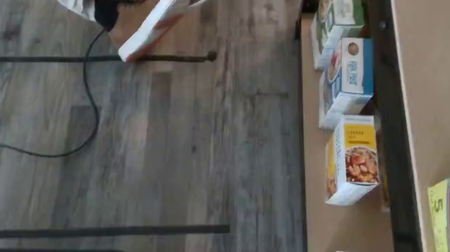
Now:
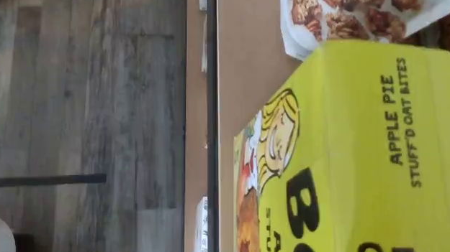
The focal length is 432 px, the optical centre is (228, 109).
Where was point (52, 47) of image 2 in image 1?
[181, 107]
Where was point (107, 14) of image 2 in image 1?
[228, 77]
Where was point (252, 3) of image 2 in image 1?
[433, 74]
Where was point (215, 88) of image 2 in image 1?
[405, 149]
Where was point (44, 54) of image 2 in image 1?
[174, 114]
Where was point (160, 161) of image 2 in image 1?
[279, 214]
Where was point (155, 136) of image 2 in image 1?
[273, 189]
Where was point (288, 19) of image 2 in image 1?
out of view
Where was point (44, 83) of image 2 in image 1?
[174, 139]
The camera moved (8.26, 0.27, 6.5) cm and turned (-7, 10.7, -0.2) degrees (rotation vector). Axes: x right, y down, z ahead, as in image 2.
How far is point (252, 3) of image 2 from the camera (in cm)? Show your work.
In image 1: (433, 74)
Lens distortion: small
Corrected for the turn = (433, 74) rotated by (7, -10.7, 0.2) degrees = (344, 25)
Shift in x = 344 - 252 = 92 px
Pixels from centre = 344 - 228 = 116 px
Depth = (focal length × move right - pixels from centre × move ahead) / shift = (432 × 8.26 - 116 × 6.5) / 92 = (3568.32 - 754) / 92 = 2814.32 / 92 = 30.6 cm
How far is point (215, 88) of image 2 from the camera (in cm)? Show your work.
In image 1: (405, 149)
Lens distortion: small
Corrected for the turn = (405, 149) rotated by (7, -10.7, 0.2) degrees = (316, 96)
Shift in x = 316 - 215 = 101 px
Pixels from centre = 316 - 228 = 88 px
Depth = (focal length × move right - pixels from centre × move ahead) / shift = (432 × 8.26 - 88 × 6.5) / 101 = (3568.32 - 572) / 101 = 2996.32 / 101 = 29.7 cm
